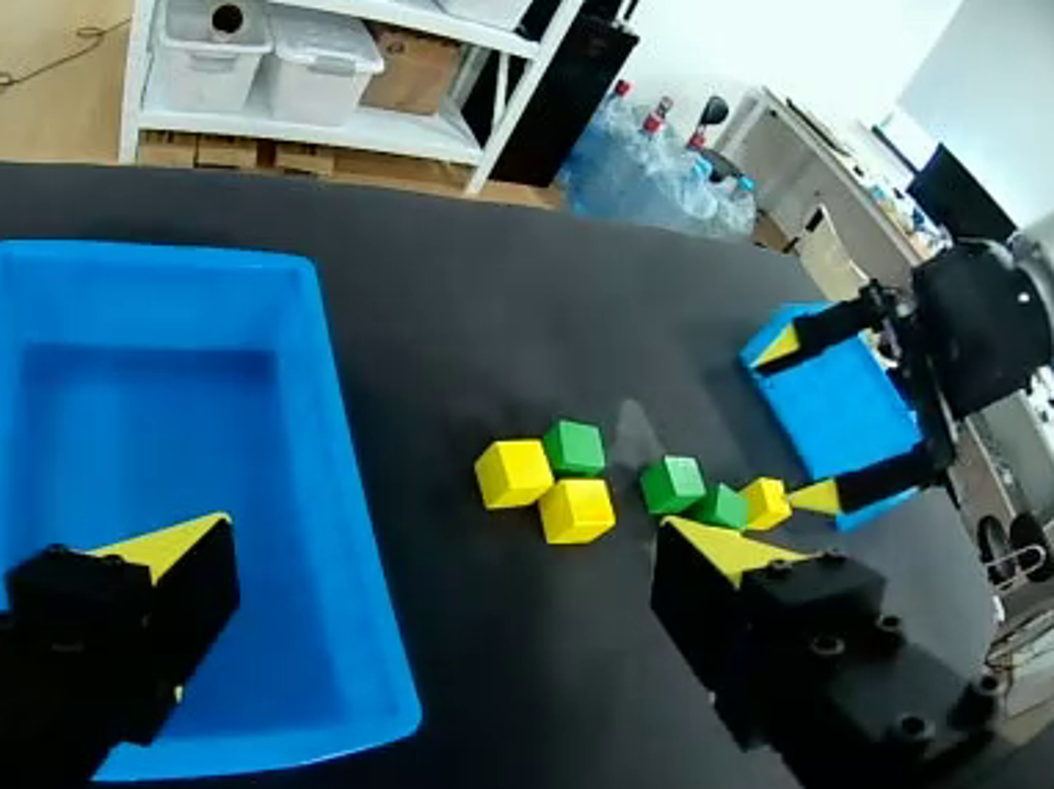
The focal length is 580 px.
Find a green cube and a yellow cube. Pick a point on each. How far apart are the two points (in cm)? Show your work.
Green cube: pixel (572, 445), depth ≈ 34.2 cm
Yellow cube: pixel (511, 467), depth ≈ 31.4 cm
Offset in the image plane ≈ 4.1 cm
Depth offset = 34.2 − 31.4 = 2.8 cm
Distance = √(offset in the image plane² + depth offset²) = √(4.1² + 2.8²) = 5.0 cm
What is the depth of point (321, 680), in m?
0.223
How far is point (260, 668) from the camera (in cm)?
21.6
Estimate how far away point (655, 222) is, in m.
1.785
